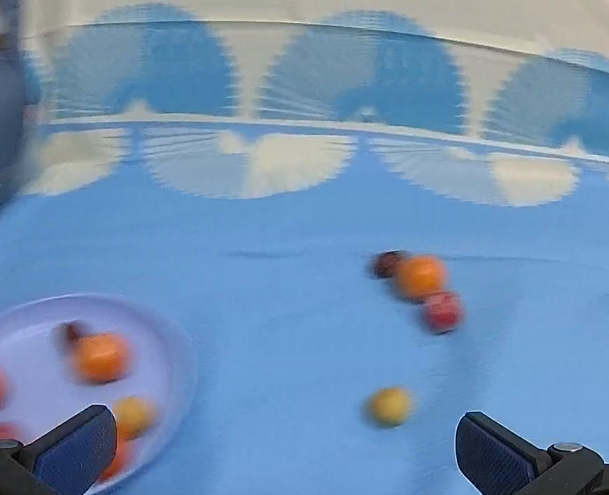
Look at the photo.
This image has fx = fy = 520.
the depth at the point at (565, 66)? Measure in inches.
It's roughly 24.6 in from the lens.

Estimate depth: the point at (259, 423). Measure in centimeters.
Roughly 31.8 cm.

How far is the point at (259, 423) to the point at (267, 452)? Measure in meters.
Approximately 0.024 m.

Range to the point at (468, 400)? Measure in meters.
Somewhere near 0.329 m.

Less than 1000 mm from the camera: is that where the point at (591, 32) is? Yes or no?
yes

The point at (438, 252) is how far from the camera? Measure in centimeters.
Approximately 47.7 cm.

